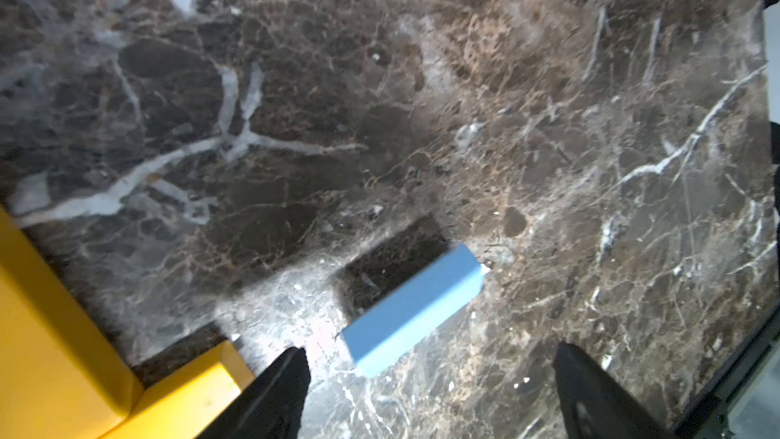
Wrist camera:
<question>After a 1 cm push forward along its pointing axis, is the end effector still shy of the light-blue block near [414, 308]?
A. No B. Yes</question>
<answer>B</answer>
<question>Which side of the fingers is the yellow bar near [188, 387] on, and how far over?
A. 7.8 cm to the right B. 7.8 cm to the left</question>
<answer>B</answer>
